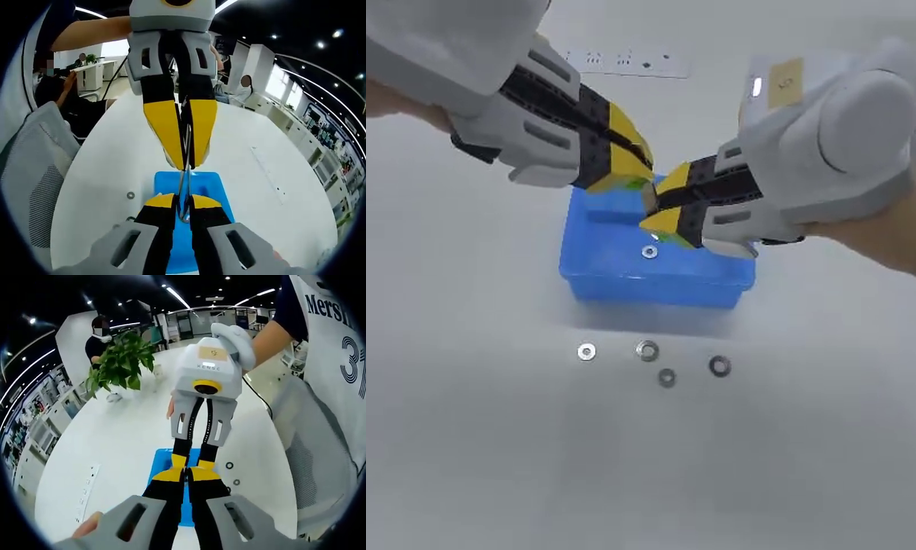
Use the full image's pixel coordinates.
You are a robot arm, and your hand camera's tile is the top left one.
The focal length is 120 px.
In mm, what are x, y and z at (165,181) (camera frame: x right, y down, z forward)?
(-34, 76, 209)

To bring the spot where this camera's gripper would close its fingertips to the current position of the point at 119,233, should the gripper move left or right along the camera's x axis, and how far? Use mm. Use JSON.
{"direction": "left", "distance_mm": 37}

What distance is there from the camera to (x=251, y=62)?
3016mm

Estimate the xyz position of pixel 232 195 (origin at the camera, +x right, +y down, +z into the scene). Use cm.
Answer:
(11.6, 13.1, 25.2)

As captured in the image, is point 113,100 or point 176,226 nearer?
point 176,226

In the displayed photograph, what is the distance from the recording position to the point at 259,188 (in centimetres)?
27.8

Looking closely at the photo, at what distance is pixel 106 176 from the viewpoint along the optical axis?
0.699ft

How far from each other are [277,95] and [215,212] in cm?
557.5

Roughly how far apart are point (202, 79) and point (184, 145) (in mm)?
51

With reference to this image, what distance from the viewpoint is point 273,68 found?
3067 millimetres

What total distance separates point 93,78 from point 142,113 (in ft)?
10.45

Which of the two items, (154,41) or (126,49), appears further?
(126,49)

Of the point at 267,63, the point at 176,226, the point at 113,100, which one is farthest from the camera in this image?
the point at 267,63

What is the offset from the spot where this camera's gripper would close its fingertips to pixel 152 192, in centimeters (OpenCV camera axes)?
(-6.8, 4.2, 9.4)

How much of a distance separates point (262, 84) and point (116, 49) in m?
5.26

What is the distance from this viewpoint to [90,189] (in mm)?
176

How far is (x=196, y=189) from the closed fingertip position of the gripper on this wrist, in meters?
0.13

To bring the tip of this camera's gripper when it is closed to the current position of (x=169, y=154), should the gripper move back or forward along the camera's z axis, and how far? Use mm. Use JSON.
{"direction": "back", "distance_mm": 49}

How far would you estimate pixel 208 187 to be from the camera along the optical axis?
0.24 meters

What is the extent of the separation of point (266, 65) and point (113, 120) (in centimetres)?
463.8

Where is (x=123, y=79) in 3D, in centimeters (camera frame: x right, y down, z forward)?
(-210.4, -208.8, 345.4)

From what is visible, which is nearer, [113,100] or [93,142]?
[93,142]

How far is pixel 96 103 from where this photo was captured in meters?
0.76

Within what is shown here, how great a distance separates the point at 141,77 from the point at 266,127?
0.84 meters

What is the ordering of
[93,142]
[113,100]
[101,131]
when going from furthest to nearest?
[113,100] > [101,131] > [93,142]

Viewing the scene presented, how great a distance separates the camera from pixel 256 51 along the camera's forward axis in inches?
106.34

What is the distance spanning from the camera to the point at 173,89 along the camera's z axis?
7.8 centimetres
